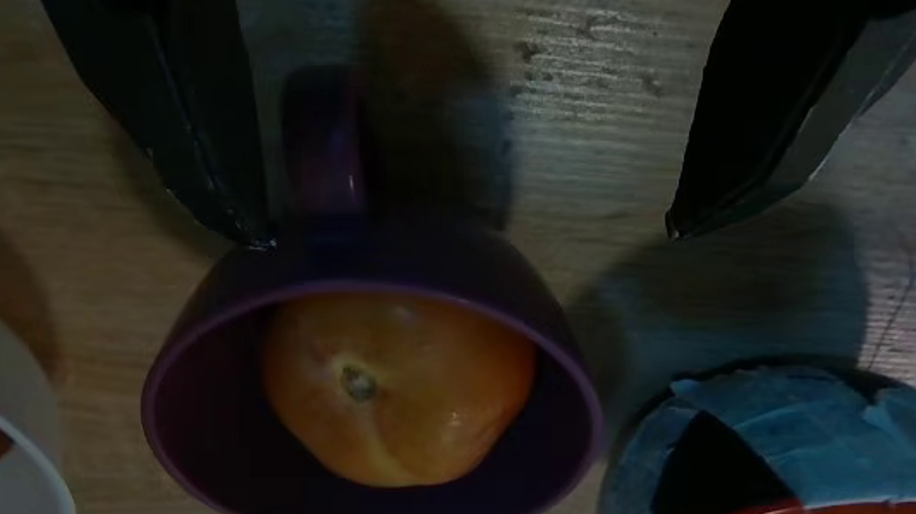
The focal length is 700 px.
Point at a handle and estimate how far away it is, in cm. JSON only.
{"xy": [320, 122], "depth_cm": 13.5}
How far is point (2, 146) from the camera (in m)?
0.170
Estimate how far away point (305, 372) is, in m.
0.154
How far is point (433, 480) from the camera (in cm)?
16.6
